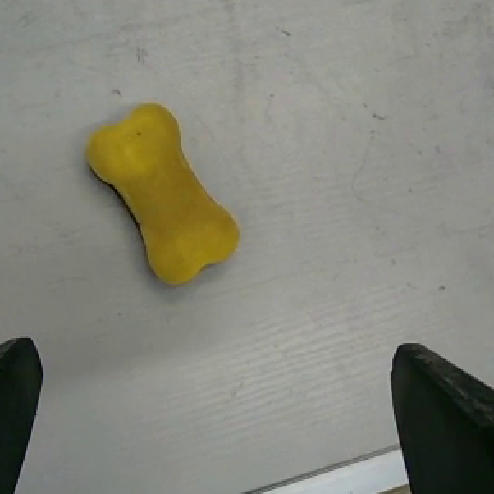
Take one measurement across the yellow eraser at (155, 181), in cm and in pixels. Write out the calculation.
Physical size ≈ 6.9 cm
Edges: (121, 122), (205, 267)
Size in pixels = sqrt((205 - 121)^2 + (267 - 122)^2) = 168 px
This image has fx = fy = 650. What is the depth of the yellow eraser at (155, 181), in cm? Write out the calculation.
Depth = focal length * physical size / size in pixels = 650 * 6.9 / 168 = 26.7 cm
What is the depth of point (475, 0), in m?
0.31
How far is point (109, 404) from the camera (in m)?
0.29
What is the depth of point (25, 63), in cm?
27.3
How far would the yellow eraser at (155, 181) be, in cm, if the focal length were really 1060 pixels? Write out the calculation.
Depth = focal length * physical size / size in pixels = 1060 * 6.9 / 168 = 43.5 cm
